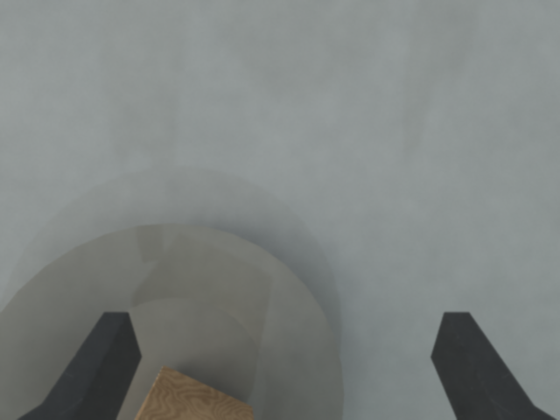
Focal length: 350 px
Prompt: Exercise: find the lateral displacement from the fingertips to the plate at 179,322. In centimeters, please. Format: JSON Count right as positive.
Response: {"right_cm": -4.6}

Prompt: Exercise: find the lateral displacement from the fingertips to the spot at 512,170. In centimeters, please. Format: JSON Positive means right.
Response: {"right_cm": 12.1}

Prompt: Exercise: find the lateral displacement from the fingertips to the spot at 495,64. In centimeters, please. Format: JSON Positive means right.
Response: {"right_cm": 11.3}

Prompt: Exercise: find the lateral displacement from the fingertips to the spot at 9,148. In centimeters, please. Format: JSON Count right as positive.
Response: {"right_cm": -11.8}

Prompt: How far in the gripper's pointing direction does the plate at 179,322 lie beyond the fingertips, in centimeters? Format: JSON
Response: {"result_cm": 2.7}

